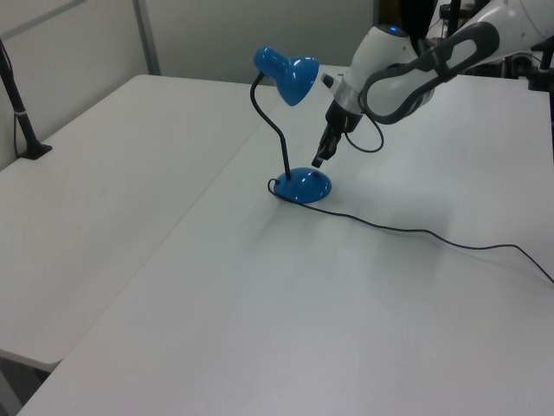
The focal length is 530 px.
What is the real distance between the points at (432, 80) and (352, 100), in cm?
20.9
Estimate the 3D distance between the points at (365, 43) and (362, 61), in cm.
3.3
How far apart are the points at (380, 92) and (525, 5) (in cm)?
26.6
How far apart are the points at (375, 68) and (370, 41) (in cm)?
5.2
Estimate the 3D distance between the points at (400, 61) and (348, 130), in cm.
18.7
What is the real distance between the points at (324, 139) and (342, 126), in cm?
6.3
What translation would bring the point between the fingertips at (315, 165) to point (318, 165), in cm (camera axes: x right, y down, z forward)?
0.5, 0.1, -1.8
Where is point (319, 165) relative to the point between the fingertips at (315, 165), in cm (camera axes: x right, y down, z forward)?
0.9, 0.2, -1.9
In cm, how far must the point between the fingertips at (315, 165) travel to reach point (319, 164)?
2.2
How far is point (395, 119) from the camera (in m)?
0.98
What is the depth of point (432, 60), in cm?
91.5
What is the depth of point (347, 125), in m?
1.15
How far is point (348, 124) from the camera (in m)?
1.14
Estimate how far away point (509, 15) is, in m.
0.86
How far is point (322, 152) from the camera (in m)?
1.18
